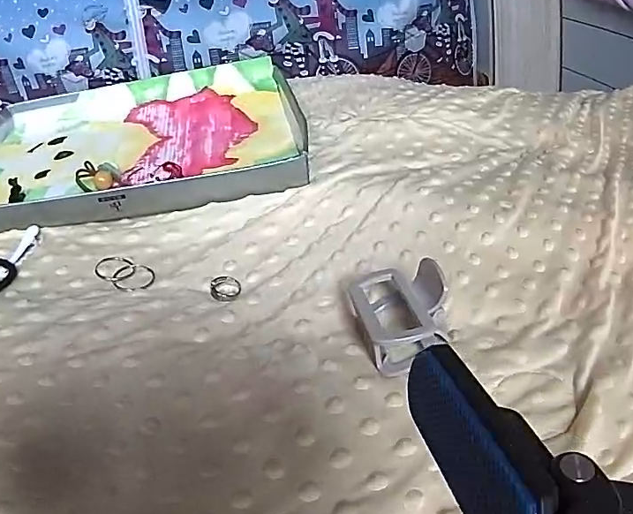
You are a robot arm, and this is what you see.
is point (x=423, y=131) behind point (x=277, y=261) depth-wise Yes
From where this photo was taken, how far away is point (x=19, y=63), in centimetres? 95.6 centimetres
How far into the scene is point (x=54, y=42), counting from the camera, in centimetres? 95.1 centimetres
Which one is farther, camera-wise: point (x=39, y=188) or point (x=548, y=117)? Point (x=548, y=117)
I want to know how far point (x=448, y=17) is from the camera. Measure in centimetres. 111.6 centimetres
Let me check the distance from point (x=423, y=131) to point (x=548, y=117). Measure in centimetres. 16.7 centimetres
